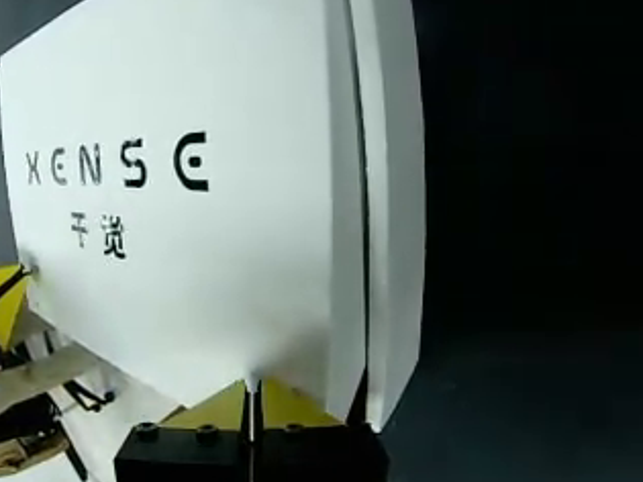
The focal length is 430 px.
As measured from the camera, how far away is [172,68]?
94 mm

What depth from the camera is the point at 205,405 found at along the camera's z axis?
8.9cm

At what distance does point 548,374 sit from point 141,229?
0.137 meters

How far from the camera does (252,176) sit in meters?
0.090

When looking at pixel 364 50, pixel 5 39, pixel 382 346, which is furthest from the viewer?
pixel 5 39

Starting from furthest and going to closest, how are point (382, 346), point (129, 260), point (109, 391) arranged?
point (109, 391)
point (129, 260)
point (382, 346)

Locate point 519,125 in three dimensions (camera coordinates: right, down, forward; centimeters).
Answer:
(5.6, -3.1, 10.8)

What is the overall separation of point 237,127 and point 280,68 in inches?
0.64

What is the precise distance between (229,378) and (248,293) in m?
0.029

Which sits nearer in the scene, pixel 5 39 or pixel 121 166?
pixel 121 166

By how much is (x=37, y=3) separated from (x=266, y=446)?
0.268m

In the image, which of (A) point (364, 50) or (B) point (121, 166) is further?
(B) point (121, 166)

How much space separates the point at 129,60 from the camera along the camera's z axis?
10.1cm

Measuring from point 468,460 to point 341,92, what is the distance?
5.92 inches

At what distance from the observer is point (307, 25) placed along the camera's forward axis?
0.075 metres

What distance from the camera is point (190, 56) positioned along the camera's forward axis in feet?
0.295

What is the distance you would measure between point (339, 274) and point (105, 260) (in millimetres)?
85

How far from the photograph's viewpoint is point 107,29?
104mm

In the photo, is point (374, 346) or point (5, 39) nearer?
point (374, 346)

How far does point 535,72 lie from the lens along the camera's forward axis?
0.100 m

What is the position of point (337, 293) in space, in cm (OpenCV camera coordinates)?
(0.3, 1.1, 8.9)

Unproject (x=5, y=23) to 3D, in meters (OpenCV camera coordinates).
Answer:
(-0.219, -0.158, 0.215)

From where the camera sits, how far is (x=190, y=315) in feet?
0.365
